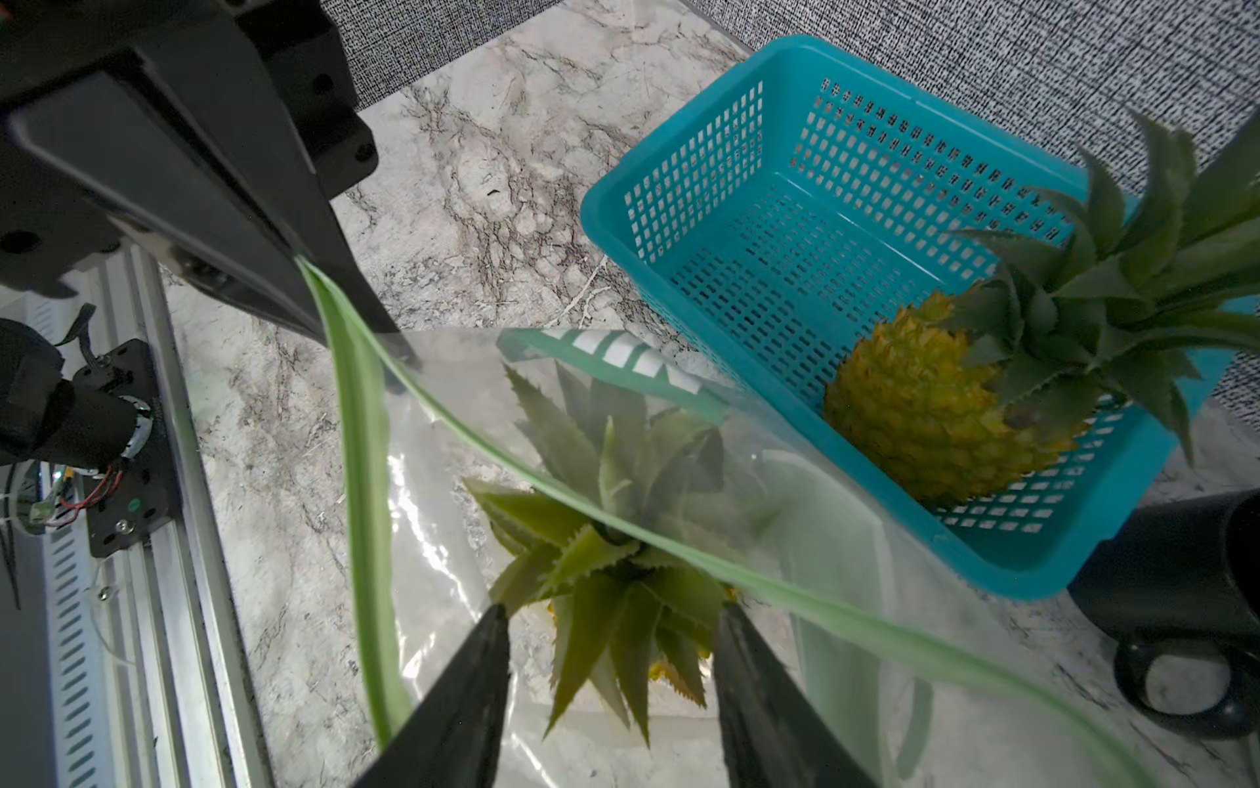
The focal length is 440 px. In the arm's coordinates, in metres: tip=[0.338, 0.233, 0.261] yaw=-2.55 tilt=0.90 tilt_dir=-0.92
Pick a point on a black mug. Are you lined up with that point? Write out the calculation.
Black mug: pixel (1135, 592)
Going straight down, the gripper lands at: (640, 613)
Gap right in the image ≈ 0.294 m
Gap up in the image ≈ 0.016 m
Image right, in the arm's axes = (cos(yaw), sin(yaw)) = (cos(-2.55), sin(-2.55)) = (-0.830, -0.558)
Image up, in the arm's axes = (-sin(yaw), cos(yaw)) = (0.558, -0.830)
Move = gap right · image right + gap up · image up = 0.294 · (-0.830, -0.558) + 0.016 · (0.558, -0.830) = (-0.235, -0.177) m
New position = tip + move = (0.338, 0.233) + (-0.235, -0.177) = (0.103, 0.056) m
Length of the move = √((-0.235)² + (-0.177)²) = 0.294 m
Lined up (within 0.02 m)? 0.294 ≥ 0.02, so no
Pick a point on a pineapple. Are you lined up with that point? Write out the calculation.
Pineapple: pixel (965, 395)
Going straight down, the gripper lands at: (640, 613)
Gap right in the image ≈ 0.163 m
Gap up in the image ≈ 0.094 m
Image right, in the arm's axes = (cos(yaw), sin(yaw)) = (cos(-2.55), sin(-2.55)) = (-0.830, -0.558)
Image up, in the arm's axes = (-sin(yaw), cos(yaw)) = (0.558, -0.830)
Move = gap right · image right + gap up · image up = 0.163 · (-0.830, -0.558) + 0.094 · (0.558, -0.830) = (-0.083, -0.169) m
New position = tip + move = (0.338, 0.233) + (-0.083, -0.169) = (0.255, 0.064) m
Length of the move = √((-0.083)² + (-0.169)²) = 0.188 m
Lined up (within 0.02 m)? 0.188 ≥ 0.02, so no
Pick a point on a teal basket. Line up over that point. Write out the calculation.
Teal basket: pixel (776, 217)
Going straight down, the gripper lands at: (640, 613)
Gap right in the image ≈ 0.140 m
Gap up in the image ≈ 0.335 m
Image right, in the arm's axes = (cos(yaw), sin(yaw)) = (cos(-2.55), sin(-2.55)) = (-0.830, -0.558)
Image up, in the arm's axes = (-sin(yaw), cos(yaw)) = (0.558, -0.830)
Move = gap right · image right + gap up · image up = 0.140 · (-0.830, -0.558) + 0.335 · (0.558, -0.830) = (0.071, -0.356) m
New position = tip + move = (0.338, 0.233) + (0.071, -0.356) = (0.409, -0.123) m
Length of the move = √(0.071² + (-0.356)²) = 0.363 m
Already lined up (within 0.02 m)? 0.363 ≥ 0.02, so no
